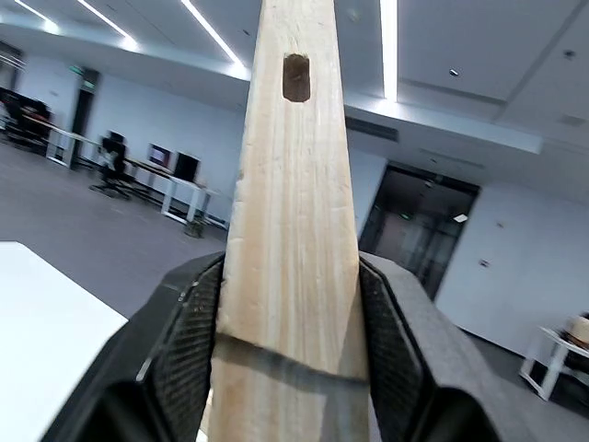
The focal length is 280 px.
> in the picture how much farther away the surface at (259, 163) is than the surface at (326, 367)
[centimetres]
2.2 cm.
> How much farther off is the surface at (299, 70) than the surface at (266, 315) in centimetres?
3.8 cm.
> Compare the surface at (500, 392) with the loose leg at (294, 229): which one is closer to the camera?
The surface at (500, 392).
